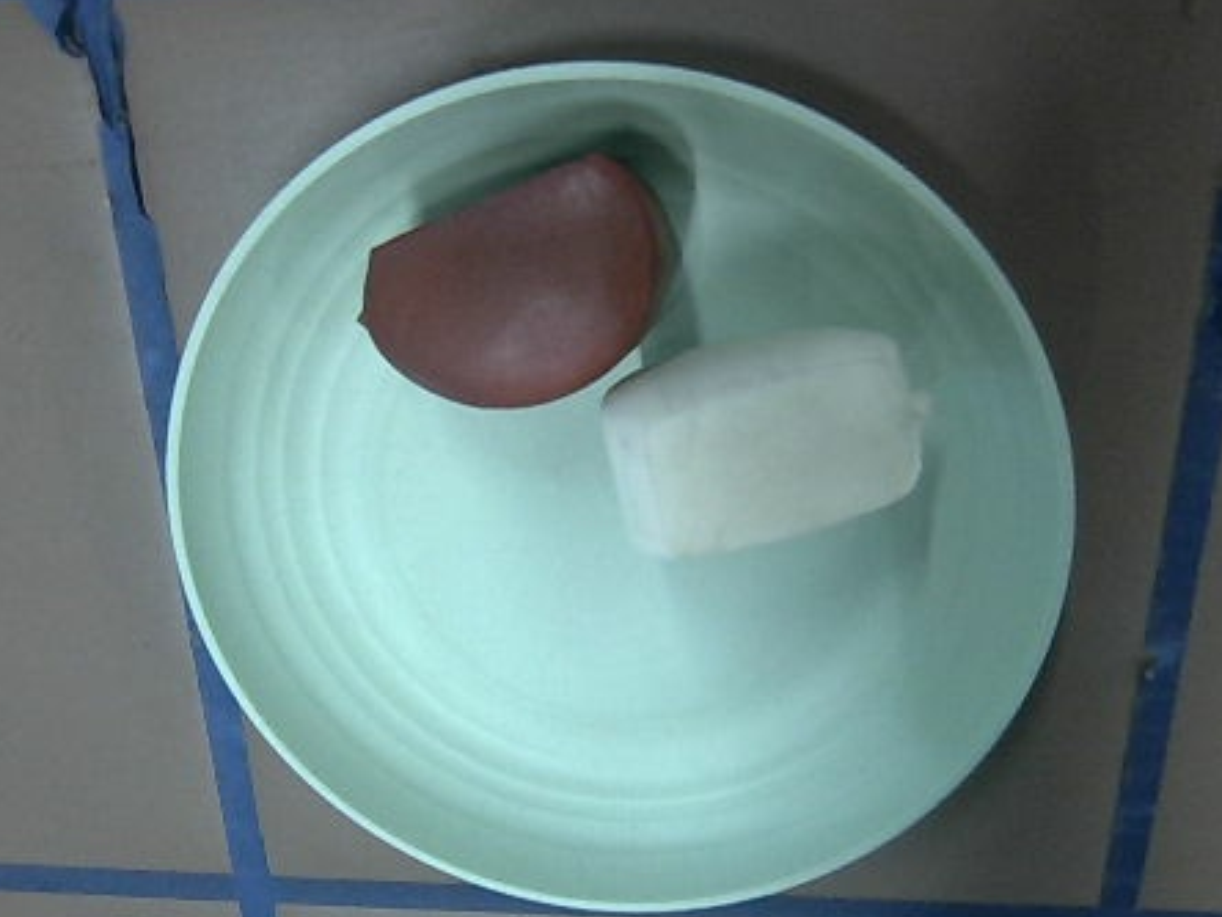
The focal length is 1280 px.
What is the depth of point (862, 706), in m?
0.312
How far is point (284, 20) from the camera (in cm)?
26.5
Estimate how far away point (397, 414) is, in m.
0.294
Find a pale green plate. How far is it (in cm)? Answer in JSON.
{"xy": [576, 720], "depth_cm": 32.6}
